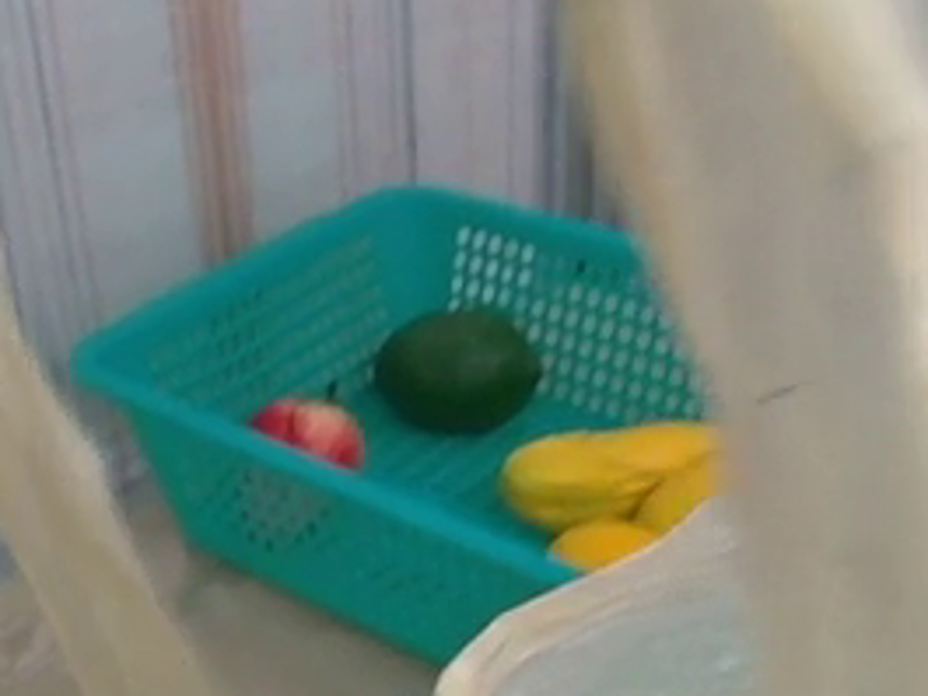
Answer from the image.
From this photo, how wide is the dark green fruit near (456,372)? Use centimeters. 7.7 cm
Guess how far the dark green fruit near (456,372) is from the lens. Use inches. 27.4 in
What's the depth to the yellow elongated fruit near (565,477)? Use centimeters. 61.6 cm
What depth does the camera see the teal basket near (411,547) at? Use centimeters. 51.5 cm
